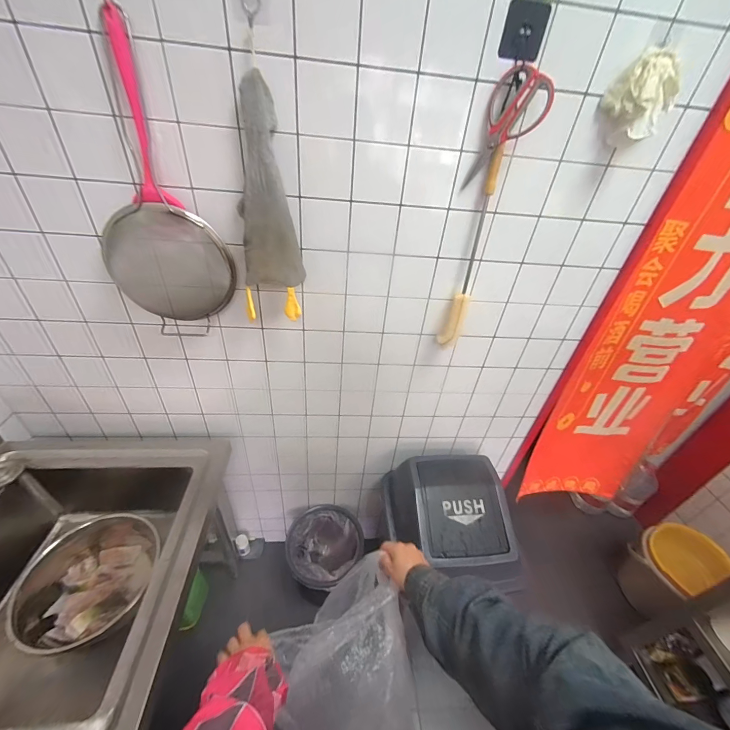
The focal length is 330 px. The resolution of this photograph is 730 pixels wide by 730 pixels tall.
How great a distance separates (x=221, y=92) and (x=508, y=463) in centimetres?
135.6

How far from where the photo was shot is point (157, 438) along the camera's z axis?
3.461ft

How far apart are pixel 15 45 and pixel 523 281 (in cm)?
101.0

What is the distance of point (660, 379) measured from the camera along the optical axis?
45.24 inches

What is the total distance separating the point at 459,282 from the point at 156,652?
922mm

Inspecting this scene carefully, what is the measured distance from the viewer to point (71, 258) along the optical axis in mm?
701

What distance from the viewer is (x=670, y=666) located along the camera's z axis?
1.12 m

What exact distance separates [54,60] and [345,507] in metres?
1.42

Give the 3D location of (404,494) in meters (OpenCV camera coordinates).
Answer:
(0.129, 0.421, 1.063)

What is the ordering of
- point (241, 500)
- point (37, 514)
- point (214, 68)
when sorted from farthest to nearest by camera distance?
point (241, 500) → point (37, 514) → point (214, 68)

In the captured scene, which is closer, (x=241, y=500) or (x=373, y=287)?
(x=373, y=287)

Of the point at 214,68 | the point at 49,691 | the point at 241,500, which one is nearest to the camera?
the point at 214,68

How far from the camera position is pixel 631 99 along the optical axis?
0.56 meters

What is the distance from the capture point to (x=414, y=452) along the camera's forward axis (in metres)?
1.18

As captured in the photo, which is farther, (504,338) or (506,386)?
(506,386)

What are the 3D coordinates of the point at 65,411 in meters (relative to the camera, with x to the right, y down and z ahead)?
(-0.879, 0.138, 0.961)

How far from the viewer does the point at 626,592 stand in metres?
1.49

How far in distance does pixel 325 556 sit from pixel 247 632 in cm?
87.7

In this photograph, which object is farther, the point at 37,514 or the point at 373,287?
the point at 37,514

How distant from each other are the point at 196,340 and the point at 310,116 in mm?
564

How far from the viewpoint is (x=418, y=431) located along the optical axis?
3.670ft

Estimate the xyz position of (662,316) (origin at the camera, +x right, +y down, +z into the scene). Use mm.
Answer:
(886, -146, 973)

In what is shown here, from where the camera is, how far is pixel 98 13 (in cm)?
47.7
